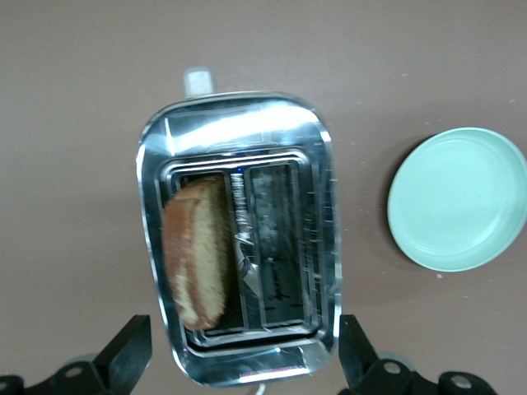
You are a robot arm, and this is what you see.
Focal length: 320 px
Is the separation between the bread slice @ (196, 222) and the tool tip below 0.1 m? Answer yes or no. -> Yes.
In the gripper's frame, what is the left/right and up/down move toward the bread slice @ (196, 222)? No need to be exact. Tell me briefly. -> The gripper should go 0.04 m left and 0.04 m up.
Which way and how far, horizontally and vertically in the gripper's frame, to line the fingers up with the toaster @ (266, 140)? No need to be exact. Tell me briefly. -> Shift 0.01 m right and 0.10 m up.
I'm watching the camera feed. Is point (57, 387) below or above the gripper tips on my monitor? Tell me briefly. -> Point (57, 387) appears below the gripper tips in the frame.
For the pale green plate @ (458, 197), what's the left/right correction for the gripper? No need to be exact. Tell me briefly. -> Roughly 0.28 m right for the pale green plate @ (458, 197).
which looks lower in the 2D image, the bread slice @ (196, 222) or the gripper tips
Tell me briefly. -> In the 2D image, the gripper tips appear lower than the bread slice @ (196, 222).
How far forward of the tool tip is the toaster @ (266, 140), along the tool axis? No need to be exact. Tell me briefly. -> 0.08 m from the fingertips.
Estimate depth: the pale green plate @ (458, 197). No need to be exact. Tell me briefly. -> 0.44 m from the camera.
